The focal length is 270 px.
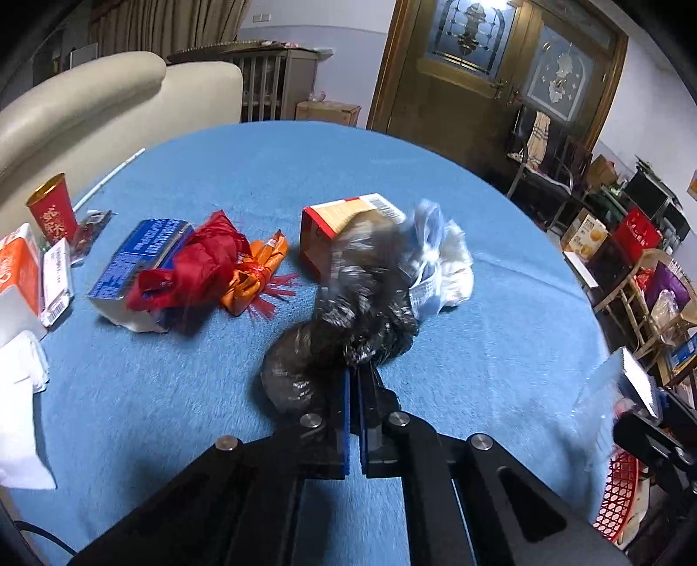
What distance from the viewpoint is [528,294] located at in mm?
262

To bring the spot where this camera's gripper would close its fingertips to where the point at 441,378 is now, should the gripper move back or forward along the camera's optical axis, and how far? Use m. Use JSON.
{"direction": "forward", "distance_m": 0.051}

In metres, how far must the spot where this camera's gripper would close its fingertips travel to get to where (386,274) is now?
0.056

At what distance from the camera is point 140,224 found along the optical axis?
0.592ft

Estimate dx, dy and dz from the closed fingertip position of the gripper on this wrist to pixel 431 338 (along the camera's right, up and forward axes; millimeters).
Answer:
(66, 3, 72)

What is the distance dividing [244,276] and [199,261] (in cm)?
4.8

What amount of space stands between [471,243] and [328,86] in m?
2.466

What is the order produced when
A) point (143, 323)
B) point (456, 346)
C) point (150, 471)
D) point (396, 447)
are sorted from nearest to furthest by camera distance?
point (396, 447) < point (150, 471) < point (143, 323) < point (456, 346)

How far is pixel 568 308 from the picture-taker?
0.873ft

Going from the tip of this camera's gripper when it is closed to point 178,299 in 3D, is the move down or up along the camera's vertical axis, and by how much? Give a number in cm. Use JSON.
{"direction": "up", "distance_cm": 3.4}

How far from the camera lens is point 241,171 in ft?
1.089

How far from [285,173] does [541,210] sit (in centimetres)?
272.5

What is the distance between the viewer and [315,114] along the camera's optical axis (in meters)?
1.725

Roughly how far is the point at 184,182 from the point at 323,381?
1.138 ft

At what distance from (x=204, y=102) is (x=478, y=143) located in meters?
2.448

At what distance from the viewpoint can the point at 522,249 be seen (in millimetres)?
328

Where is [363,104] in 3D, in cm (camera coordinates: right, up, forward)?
(15.0, 177.1, 197.9)

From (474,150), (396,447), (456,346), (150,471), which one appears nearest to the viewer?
(396,447)

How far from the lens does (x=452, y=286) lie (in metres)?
0.209

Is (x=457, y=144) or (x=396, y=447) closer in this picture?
(x=396, y=447)

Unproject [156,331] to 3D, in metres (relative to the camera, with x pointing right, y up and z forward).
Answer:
(-0.143, -0.025, 0.161)

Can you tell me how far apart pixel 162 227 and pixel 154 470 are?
0.610 feet

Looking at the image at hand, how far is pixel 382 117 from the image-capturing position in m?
2.058

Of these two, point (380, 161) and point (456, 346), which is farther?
point (380, 161)

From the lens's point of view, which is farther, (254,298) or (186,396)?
(254,298)

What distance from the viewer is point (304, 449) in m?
0.066

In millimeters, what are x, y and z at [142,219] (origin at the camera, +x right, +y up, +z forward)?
(-246, 93, 240)
